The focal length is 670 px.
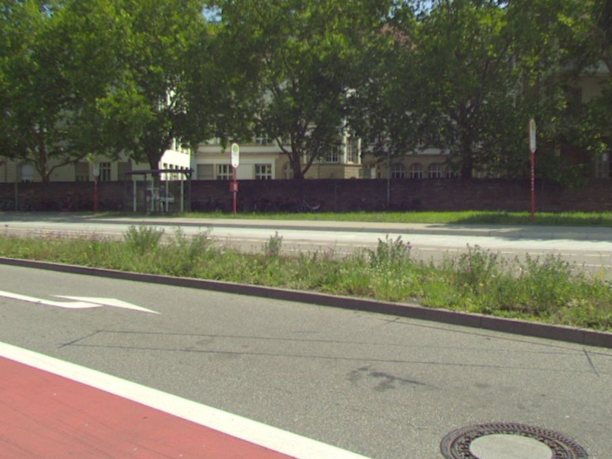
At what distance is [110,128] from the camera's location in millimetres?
40579

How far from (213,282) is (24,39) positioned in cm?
4377

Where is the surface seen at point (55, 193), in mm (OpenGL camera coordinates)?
(-19109, 2701, -51345)

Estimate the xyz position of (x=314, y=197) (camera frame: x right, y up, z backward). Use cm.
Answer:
(58, 211, -4423)

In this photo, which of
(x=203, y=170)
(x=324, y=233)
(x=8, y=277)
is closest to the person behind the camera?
(x=8, y=277)

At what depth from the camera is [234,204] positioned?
150 feet

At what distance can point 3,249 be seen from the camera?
1457 cm

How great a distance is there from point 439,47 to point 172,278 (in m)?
28.2

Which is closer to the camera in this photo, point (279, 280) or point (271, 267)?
point (279, 280)

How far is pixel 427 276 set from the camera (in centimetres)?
802

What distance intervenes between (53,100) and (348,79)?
20832 mm

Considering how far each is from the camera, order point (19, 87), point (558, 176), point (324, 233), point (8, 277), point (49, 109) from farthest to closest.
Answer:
point (49, 109), point (19, 87), point (558, 176), point (324, 233), point (8, 277)

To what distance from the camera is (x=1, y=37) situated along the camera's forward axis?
167 feet

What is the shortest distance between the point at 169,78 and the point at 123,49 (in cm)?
959

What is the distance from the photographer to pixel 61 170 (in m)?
62.3

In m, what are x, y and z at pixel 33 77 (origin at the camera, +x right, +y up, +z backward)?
(-17.84, 9.71, -43.71)

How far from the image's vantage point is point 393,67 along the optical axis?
39928mm

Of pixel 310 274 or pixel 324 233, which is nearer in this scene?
pixel 310 274

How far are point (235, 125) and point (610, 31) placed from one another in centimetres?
3055

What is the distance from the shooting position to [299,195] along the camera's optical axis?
1752 inches

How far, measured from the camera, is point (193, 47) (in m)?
38.7

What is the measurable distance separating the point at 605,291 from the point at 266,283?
4.06 m

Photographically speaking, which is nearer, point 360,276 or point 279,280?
point 360,276
